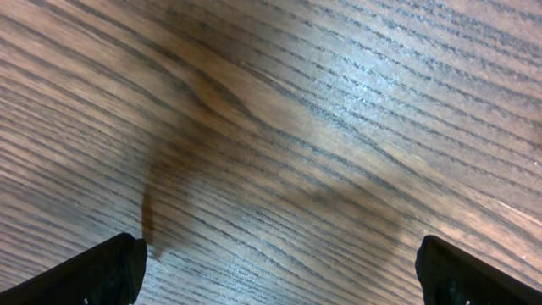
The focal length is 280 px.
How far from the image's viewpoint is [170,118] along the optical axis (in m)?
0.09

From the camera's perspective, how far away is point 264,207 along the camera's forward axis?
0.338ft

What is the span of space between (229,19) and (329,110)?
1.76 inches

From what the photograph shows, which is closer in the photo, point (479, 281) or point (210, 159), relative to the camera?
point (479, 281)

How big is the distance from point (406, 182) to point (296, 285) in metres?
0.06

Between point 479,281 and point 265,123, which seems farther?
point 265,123

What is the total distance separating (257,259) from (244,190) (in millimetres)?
29

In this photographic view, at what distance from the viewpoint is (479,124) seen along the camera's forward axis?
0.10 metres

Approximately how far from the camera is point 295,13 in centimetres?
8.8

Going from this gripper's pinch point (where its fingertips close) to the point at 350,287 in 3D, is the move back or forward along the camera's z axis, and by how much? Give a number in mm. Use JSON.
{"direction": "forward", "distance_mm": 18}

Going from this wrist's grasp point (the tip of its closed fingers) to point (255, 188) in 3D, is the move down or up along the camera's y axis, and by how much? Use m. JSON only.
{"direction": "up", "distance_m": 0.021}

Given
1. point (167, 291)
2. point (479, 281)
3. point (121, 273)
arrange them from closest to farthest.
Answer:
point (479, 281)
point (121, 273)
point (167, 291)

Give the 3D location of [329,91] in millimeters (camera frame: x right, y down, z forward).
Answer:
(19, -21, 94)

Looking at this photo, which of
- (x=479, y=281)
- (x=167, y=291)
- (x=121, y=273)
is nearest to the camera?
(x=479, y=281)

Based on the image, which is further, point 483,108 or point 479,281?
point 483,108

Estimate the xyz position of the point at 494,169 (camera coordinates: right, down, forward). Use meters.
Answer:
(0.084, 0.006, 0.104)

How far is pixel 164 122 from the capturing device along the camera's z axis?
0.309 ft

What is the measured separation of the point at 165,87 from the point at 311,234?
0.07 meters

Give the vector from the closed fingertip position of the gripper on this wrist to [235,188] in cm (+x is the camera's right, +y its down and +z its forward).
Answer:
(-1.2, -2.1, 0.6)

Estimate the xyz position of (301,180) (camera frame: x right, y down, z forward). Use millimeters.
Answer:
(11, 10, 101)

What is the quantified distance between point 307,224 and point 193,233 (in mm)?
44

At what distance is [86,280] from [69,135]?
0.160ft

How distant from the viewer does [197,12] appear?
8.7 centimetres

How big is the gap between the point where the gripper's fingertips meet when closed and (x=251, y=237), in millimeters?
12

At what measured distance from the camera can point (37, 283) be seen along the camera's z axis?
2.54 inches

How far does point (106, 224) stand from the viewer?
4.01 inches

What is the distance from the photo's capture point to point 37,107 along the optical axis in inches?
3.59
